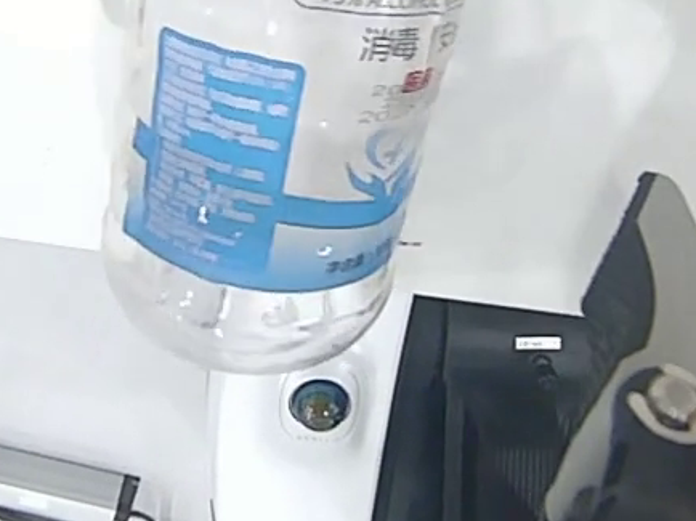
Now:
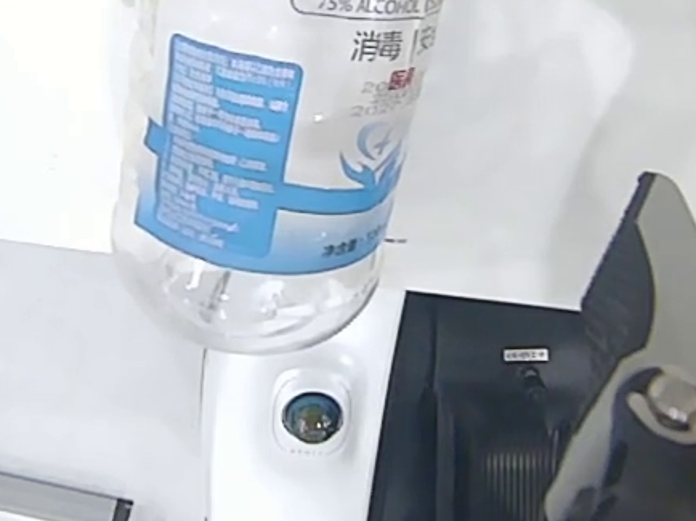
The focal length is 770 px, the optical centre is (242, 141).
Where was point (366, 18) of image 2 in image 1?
[378, 13]
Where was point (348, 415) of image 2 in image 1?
[356, 404]
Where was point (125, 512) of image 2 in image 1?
[132, 488]
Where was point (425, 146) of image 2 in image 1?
[442, 149]
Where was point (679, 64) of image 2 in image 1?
out of view
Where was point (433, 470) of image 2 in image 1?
[442, 458]
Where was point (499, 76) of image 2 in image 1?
[526, 72]
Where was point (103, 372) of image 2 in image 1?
[111, 350]
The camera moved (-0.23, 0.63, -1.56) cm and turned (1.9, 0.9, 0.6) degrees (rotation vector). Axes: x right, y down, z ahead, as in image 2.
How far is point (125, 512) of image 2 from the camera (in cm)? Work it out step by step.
In image 1: (132, 488)
Lens distortion: small
With the camera's turn undone = (132, 488) rotated by (-1.9, -0.9, -0.6) degrees = (122, 521)
Shift in y = 521 - 512 = 9 px, too small to triangulate
Estimated depth ~ 118.7 cm
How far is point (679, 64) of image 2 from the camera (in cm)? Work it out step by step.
In image 1: out of view, so can't triangulate
Estimated depth ~ 20.5 cm
